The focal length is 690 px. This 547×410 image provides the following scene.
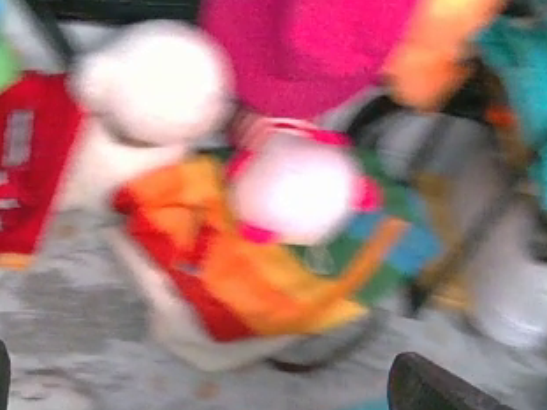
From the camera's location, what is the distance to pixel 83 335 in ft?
1.976

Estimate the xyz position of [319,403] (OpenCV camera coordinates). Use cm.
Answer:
(4.2, 18.3, 61.9)

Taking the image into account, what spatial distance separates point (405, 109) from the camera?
791mm

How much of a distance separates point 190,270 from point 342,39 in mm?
234

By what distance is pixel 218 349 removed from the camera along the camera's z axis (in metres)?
0.599

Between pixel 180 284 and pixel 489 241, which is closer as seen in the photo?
pixel 180 284

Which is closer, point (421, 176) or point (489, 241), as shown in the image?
point (489, 241)

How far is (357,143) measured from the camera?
821mm

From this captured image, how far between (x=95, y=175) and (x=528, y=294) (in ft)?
1.367

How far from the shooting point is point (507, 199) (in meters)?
0.592

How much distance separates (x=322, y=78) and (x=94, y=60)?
0.195 metres

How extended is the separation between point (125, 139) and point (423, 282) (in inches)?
12.99

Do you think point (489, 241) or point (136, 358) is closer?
point (136, 358)

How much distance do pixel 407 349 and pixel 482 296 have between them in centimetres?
8.9

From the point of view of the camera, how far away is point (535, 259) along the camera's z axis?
0.640 meters

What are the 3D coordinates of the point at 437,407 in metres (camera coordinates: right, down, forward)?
(0.029, 0.036, 0.122)

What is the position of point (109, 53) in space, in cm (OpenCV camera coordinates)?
(-14.0, -12.8, 58.7)

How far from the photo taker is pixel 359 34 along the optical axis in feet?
1.804

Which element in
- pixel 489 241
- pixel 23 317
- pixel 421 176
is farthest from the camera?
pixel 421 176

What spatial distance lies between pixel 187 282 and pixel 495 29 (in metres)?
0.367

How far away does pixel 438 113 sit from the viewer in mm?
786

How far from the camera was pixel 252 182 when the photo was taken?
670 millimetres

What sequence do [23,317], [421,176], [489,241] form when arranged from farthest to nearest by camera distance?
[421,176] > [489,241] > [23,317]
